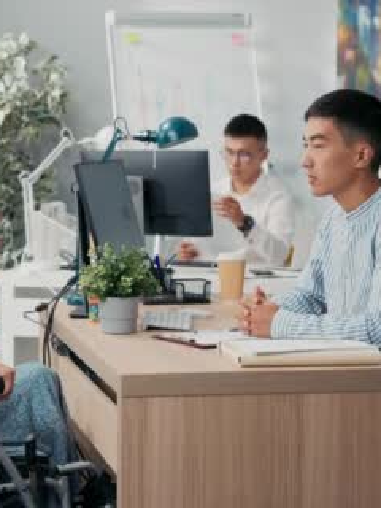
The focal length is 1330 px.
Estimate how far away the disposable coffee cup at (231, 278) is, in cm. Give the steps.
Opposite edges: (230, 251), (233, 300)
Real size ≈ 13.4 cm
Apparent size = √((233 − 230)² + (300 − 251)²) = 49 px
Distance from the camera = focal length × real size / apparent size = 1330 × 13.4 / 49 = 363.7 cm
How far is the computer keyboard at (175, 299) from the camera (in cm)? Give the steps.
Opposite edges: (143, 299), (209, 299)
Real size ≈ 17.7 cm
Apparent size = 209 − 143 = 66 px
Distance from the camera = focal length × real size / apparent size = 1330 × 17.7 / 66 = 356.7 cm
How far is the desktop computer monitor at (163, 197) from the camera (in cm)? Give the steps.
Opposite edges: (79, 188), (210, 188)
Real size ≈ 39.0 cm
Apparent size = 210 − 79 = 131 px
Distance from the camera = focal length × real size / apparent size = 1330 × 39.0 / 131 = 396.0 cm
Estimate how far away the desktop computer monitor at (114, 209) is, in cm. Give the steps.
Opposite edges: (98, 160), (119, 247)
Real size ≈ 23.5 cm
Apparent size = √((119 − 98)² + (247 − 160)²) = 89 px
Distance from the camera = focal length × real size / apparent size = 1330 × 23.5 / 89 = 351.2 cm
